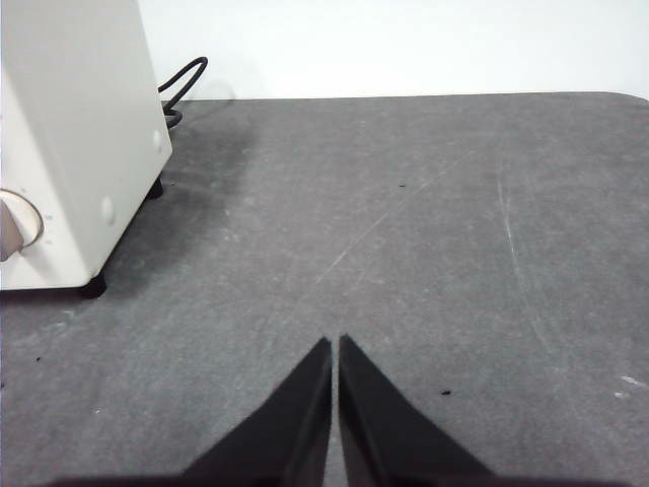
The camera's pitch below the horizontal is 34°.
